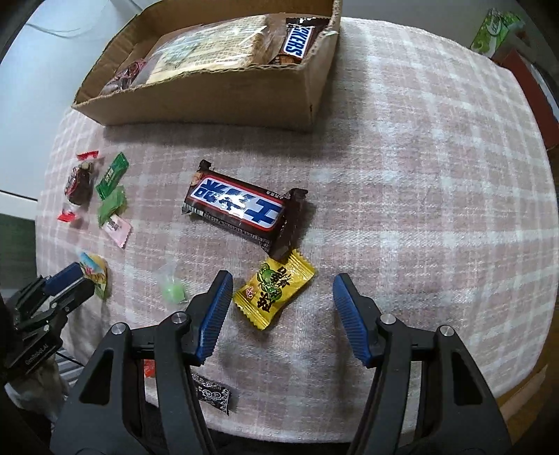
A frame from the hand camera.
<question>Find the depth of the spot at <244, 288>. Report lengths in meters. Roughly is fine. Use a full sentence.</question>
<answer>Seen from the camera, the spot at <244, 288> lies at a depth of 0.12 m.</answer>
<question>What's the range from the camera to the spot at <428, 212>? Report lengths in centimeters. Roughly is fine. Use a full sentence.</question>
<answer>The spot at <428, 212> has a depth from the camera of 11 cm.</answer>
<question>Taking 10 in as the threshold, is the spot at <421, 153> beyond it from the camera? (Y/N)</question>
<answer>N</answer>
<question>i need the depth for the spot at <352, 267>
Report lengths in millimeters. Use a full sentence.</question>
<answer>The depth of the spot at <352, 267> is 118 mm.</answer>
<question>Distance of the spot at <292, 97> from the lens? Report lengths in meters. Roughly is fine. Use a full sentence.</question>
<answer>The distance between the lens and the spot at <292, 97> is 0.10 m.</answer>
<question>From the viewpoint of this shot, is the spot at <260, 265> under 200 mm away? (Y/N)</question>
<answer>Y</answer>
